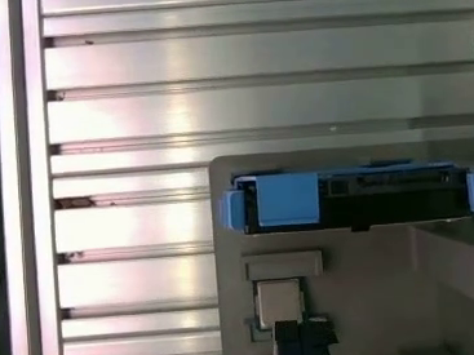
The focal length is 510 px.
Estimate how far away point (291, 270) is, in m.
0.36
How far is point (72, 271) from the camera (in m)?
0.37
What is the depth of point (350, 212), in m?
0.22
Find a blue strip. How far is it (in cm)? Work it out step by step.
Pixel: (288, 196)
Endpoints: (258, 201), (318, 198)
Apparent span = √((318 - 258)² + (201 - 198)²) = 60 px
Actual span ≈ 2.6 cm
Distance = focal length × actual span / apparent span = 510 × 2.6 / 60 = 22.1 cm
